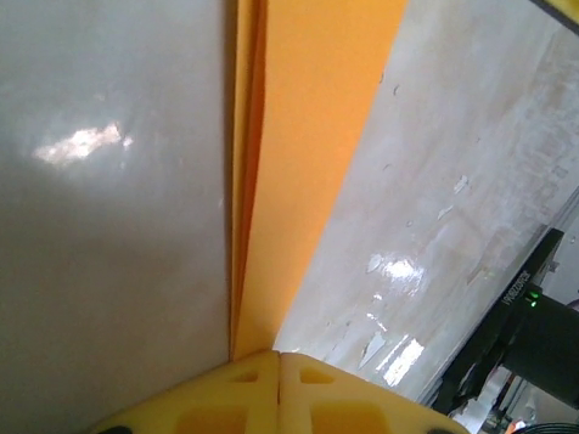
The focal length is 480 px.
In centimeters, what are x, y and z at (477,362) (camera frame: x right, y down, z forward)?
(12.0, 9.3, 31.1)

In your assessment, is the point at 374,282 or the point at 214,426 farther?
the point at 374,282

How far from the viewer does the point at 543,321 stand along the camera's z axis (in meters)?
0.33

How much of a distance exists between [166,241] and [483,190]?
0.461 feet

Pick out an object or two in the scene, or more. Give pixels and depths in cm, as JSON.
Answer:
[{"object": "glossy pale table", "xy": [50, 272], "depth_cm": 4.9}, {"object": "paper", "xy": [312, 90], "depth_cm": 6.7}]

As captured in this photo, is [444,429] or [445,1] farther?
[445,1]

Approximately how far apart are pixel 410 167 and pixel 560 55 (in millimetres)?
106

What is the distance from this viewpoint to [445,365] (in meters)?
0.28

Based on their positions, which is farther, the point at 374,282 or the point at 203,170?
the point at 374,282

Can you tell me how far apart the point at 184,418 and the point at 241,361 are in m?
0.02

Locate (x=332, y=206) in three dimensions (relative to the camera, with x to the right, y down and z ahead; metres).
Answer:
(0.008, -0.002, 0.087)

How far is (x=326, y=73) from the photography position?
0.07 meters

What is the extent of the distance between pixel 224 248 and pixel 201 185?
13 mm

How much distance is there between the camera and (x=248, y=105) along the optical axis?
0.06 meters

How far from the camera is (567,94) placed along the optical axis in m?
0.21

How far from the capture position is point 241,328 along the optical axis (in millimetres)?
82

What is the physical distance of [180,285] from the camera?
0.216ft

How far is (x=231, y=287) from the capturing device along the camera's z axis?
0.248ft
